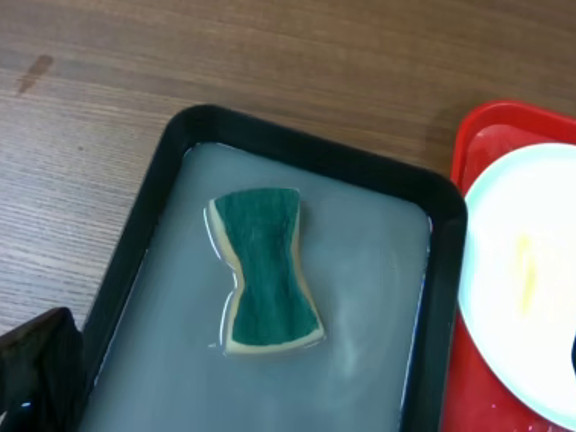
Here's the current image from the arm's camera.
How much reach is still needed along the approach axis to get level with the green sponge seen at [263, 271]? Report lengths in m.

0.148 meters

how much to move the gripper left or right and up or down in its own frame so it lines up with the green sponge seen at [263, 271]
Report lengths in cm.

left: 3.6 centimeters, down: 10.5 centimeters

